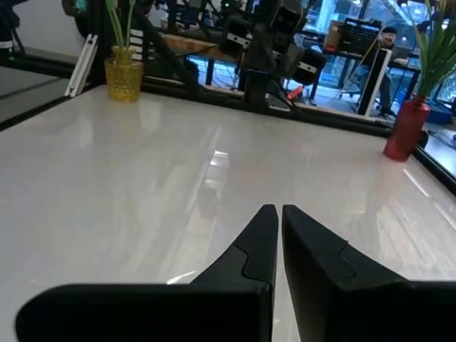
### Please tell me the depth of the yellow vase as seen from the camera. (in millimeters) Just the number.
605

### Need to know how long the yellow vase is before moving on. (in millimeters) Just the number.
105

